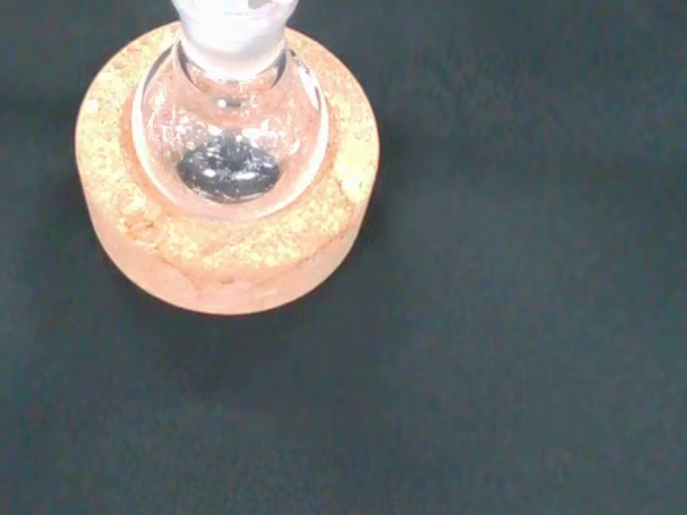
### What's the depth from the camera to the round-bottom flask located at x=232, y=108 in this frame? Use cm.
It's roughly 22.3 centimetres from the lens.

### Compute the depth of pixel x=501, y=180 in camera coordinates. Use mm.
Close to 288 millimetres.

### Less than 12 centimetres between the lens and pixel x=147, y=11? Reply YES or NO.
NO

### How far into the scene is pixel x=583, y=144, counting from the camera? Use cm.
I'd say 29.8 centimetres.

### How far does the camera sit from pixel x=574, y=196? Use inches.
About 11.4 inches.

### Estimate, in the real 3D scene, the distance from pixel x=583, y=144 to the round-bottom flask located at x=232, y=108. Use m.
The distance is about 0.125 metres.

